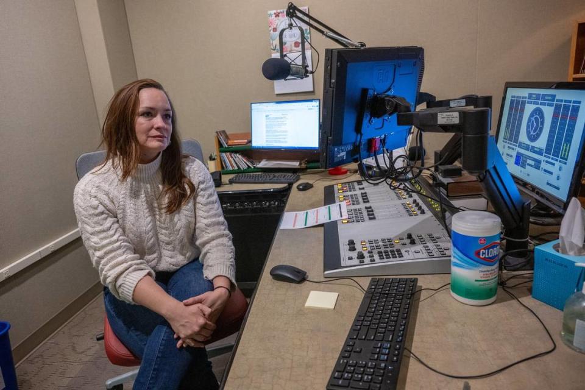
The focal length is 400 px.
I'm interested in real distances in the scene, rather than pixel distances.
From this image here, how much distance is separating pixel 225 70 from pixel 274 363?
2.43 meters

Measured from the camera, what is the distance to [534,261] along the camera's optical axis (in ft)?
3.04

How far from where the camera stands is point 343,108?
122cm

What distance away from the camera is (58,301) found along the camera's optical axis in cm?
236

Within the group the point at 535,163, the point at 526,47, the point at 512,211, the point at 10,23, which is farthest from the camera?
the point at 526,47

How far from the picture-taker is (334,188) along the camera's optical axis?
192 centimetres

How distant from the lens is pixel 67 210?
2.46 metres

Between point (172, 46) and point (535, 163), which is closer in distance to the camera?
point (535, 163)

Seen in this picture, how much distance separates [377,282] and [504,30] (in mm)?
2247

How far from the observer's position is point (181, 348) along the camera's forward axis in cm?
118

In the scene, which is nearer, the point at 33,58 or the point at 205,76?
the point at 33,58

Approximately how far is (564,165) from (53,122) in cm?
254

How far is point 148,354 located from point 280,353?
52cm

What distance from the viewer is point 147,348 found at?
1.17 metres

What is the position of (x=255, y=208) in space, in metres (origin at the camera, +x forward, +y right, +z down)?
(2.39, -0.23, 0.08)

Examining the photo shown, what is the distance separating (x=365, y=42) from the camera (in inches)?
104

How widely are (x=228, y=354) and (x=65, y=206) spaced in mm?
1386

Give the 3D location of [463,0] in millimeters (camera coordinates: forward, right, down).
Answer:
(2492, 1075, -1220)

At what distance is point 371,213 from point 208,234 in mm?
608

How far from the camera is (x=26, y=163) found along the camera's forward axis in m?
2.16

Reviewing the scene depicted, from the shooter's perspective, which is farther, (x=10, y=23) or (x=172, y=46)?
(x=172, y=46)

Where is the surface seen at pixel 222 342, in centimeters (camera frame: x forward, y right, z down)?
(209, -37, 78)

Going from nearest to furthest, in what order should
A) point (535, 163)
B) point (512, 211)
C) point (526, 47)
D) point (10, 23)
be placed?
point (512, 211) → point (535, 163) → point (10, 23) → point (526, 47)
